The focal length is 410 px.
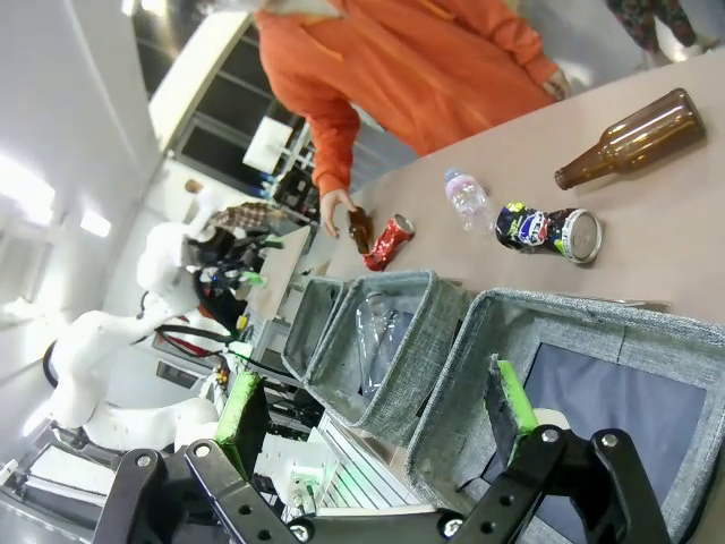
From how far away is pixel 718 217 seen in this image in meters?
0.27

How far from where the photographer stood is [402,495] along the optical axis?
2.373 ft

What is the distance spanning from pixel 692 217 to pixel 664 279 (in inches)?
2.67

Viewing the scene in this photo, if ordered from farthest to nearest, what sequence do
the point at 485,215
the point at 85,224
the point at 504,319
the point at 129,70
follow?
the point at 85,224 → the point at 129,70 → the point at 485,215 → the point at 504,319

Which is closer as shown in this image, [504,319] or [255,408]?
[255,408]

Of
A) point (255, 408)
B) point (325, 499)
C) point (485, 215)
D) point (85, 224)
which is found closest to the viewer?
point (255, 408)

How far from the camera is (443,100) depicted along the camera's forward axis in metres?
0.85

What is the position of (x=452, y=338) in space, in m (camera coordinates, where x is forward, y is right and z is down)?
(0.498, 0.110, 0.070)

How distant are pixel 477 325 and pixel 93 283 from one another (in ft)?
15.76

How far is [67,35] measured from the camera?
5.825 feet

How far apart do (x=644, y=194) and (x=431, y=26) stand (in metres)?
0.60

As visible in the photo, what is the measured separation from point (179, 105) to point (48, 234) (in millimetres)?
2367

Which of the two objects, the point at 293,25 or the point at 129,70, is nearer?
the point at 293,25

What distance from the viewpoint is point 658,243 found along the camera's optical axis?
1.076 ft

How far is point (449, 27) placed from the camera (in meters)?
0.74

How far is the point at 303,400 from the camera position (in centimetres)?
257.1

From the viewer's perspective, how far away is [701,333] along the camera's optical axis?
7.84 inches

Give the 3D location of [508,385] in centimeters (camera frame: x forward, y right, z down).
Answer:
(12.1, 4.5, 3.2)

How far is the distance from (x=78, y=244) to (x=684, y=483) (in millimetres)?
4352

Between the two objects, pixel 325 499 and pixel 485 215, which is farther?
pixel 325 499

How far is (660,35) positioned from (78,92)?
11.194 ft

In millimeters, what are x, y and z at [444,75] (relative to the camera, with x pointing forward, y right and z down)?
(804, 175, -442)

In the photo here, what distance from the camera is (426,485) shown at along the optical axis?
38.4cm
